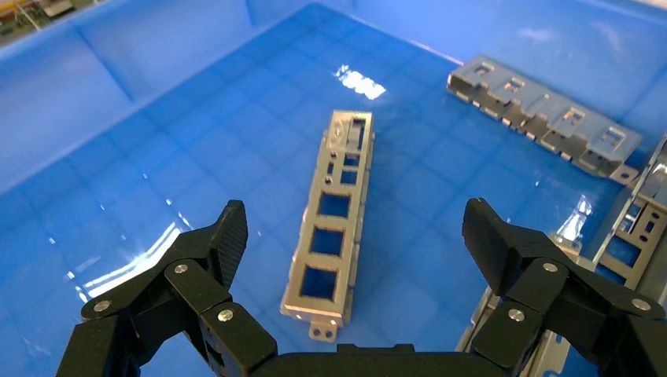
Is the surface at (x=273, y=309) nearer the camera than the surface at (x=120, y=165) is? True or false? True.
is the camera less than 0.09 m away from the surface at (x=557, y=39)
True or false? False.
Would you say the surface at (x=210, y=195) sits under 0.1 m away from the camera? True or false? False.
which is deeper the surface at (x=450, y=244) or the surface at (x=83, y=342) The surface at (x=450, y=244).
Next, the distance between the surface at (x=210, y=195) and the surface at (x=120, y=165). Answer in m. 0.077 m.
